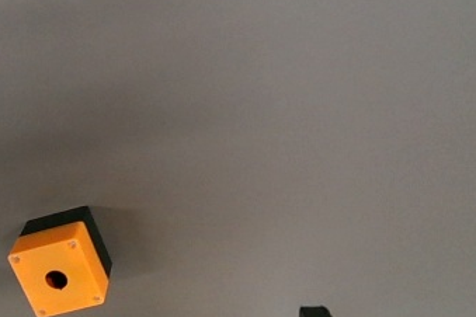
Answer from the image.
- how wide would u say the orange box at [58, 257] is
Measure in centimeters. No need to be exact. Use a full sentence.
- The true width of the orange box at [58, 257] is 9 centimeters.
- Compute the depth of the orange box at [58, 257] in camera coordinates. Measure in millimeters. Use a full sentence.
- In this image, the depth of the orange box at [58, 257] is roughly 512 millimeters.
